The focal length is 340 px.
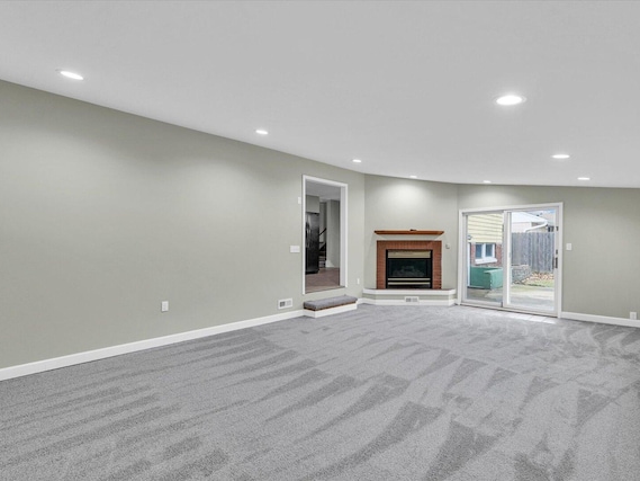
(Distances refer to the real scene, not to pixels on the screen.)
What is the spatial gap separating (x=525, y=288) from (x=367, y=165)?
4.01m

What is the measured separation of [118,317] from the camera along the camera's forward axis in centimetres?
375

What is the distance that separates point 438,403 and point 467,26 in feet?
8.28

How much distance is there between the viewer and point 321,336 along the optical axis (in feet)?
14.6

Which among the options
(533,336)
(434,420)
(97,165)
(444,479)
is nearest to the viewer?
(444,479)

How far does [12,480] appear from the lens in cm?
185

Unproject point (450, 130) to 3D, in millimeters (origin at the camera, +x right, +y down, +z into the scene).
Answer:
(1325, -1117, 3421)

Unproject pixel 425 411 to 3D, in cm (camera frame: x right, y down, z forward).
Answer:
(78, 126, 249)

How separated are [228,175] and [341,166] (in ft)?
7.08

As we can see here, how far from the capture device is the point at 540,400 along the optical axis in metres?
2.66

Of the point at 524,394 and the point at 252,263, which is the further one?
the point at 252,263

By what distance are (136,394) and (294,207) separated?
3381 mm

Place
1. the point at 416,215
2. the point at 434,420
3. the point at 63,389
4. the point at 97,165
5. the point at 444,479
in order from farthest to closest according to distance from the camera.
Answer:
the point at 416,215 > the point at 97,165 > the point at 63,389 > the point at 434,420 > the point at 444,479

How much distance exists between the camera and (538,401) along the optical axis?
264 centimetres

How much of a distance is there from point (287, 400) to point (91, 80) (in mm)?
3082

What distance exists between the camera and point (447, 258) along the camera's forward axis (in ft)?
22.6

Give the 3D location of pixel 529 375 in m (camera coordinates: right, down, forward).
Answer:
(1.98, 1.27, 3.16)

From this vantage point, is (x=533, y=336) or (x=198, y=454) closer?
(x=198, y=454)

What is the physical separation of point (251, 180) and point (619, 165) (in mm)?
4624

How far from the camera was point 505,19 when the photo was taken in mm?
1649

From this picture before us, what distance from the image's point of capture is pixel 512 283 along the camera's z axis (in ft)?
21.0

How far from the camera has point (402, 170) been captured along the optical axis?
19.6 ft
